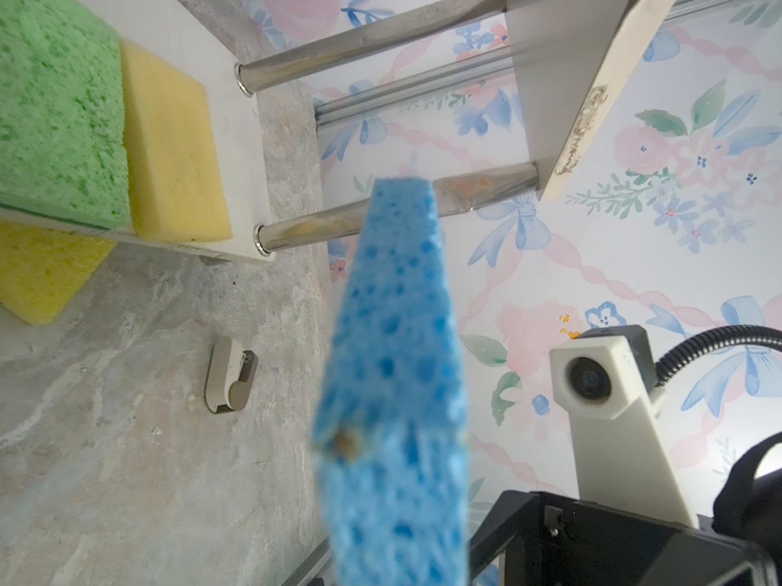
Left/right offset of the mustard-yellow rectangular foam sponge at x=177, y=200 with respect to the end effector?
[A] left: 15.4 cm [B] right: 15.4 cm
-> [A]
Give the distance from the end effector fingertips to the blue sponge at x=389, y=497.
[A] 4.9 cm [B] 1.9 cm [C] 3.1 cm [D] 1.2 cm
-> [A]
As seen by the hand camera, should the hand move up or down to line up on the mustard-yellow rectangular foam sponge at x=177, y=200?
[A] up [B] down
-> [A]
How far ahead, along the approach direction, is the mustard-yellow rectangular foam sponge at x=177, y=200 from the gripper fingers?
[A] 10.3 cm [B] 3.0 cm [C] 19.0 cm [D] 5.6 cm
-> [C]
